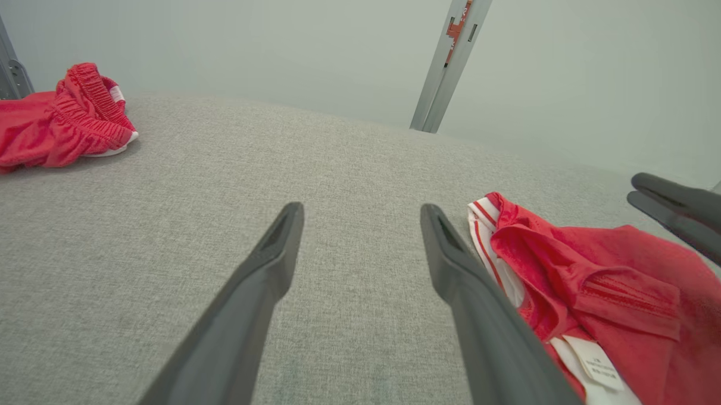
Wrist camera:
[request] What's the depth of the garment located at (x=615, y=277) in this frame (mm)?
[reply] 185 mm
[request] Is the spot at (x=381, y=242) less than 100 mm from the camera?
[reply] No
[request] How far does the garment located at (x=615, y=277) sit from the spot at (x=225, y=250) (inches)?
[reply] 10.2 in
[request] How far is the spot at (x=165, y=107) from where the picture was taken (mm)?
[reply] 343 mm
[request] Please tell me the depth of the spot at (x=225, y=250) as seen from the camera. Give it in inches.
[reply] 8.0 in
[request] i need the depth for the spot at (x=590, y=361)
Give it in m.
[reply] 0.170 m
